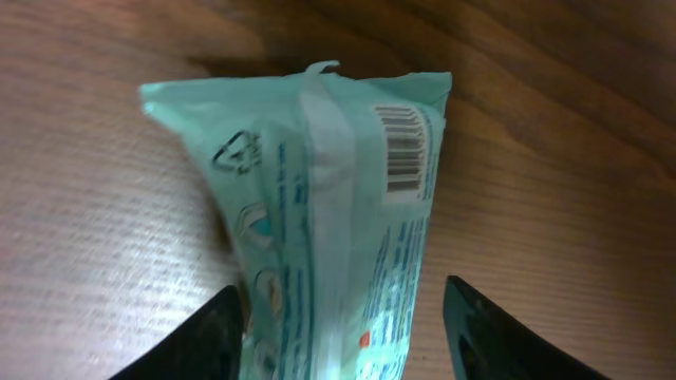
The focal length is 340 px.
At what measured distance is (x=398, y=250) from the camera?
89 millimetres

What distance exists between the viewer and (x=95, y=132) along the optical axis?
0.101 meters

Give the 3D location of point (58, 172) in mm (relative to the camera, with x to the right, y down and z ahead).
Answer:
(-82, -5, 101)

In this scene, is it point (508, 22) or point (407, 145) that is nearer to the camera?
point (407, 145)

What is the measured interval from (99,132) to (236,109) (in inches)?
1.97

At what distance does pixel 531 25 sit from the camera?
12.7 cm

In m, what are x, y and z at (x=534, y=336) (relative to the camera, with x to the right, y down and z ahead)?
(0.039, 0.029, 0.066)

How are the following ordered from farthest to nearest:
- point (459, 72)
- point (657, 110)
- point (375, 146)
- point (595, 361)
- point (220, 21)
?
point (595, 361) > point (657, 110) > point (459, 72) > point (220, 21) > point (375, 146)

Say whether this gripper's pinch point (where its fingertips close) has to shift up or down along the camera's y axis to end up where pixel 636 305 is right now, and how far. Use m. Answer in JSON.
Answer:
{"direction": "down", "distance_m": 0.023}

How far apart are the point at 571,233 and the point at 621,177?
0.034 meters

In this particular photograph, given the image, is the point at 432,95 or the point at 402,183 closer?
the point at 402,183

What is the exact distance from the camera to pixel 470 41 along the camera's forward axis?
4.82 inches

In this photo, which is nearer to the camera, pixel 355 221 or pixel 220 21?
pixel 355 221

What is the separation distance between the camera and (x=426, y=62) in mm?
120

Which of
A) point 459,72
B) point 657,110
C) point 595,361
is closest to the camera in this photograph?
point 459,72

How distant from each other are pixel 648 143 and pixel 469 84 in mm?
94

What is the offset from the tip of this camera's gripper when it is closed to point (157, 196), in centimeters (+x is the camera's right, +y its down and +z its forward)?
(-5.6, -3.2, 1.3)

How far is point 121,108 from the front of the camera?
0.101m

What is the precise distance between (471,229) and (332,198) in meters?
0.081

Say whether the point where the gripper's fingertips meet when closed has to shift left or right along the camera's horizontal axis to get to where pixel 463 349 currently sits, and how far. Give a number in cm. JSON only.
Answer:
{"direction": "right", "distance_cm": 3.3}

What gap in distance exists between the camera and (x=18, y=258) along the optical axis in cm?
10.2

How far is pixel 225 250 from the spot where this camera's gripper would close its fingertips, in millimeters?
45

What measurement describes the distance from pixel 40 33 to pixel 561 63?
6.85 inches

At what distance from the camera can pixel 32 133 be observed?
9.7cm

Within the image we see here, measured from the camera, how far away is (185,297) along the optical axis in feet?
0.381

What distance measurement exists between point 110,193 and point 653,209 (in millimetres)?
224

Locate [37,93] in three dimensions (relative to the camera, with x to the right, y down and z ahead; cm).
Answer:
(-8.4, -2.7, 9.6)
